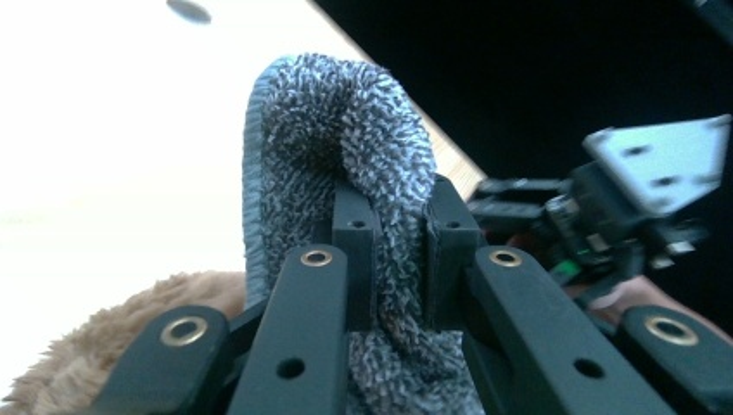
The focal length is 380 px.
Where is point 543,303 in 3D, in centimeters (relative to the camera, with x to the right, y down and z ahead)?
(3.0, 1.6, 6.2)

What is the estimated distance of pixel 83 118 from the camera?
263 mm

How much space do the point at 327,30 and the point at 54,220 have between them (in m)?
0.474

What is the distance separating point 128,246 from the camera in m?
0.229

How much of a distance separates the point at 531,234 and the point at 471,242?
18.1 cm

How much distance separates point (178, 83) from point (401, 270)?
1.069 feet

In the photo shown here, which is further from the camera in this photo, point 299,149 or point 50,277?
point 50,277

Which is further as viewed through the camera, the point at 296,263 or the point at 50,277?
the point at 50,277

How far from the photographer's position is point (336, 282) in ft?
0.225

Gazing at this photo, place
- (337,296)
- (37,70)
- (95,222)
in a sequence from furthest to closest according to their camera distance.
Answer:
(37,70) > (95,222) > (337,296)

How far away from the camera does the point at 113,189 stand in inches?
9.65

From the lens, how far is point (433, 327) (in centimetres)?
8.9

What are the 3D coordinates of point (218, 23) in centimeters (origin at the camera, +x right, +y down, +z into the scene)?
(-16.9, -21.0, 42.5)

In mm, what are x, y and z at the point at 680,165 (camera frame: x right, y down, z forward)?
(156, -21, 185)

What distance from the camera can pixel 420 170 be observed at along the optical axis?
9.6 cm

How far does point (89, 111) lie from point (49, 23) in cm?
9.7

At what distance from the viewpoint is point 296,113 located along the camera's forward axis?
104mm

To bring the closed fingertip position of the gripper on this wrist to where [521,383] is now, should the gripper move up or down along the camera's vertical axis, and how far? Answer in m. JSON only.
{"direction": "down", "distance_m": 0.024}

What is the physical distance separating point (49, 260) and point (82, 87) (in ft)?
0.478

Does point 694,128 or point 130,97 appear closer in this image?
point 694,128

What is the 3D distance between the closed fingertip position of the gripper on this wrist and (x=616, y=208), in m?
0.143

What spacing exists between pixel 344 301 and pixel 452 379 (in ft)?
0.148

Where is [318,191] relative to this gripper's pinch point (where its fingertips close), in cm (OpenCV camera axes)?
(-2.4, -0.7, 0.3)

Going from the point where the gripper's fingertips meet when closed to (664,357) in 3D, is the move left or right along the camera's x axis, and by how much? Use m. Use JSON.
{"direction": "right", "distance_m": 0.032}

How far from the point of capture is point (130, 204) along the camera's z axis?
9.68 inches

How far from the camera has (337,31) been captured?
1.955 ft

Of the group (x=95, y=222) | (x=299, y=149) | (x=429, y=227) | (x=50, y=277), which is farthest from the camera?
(x=95, y=222)
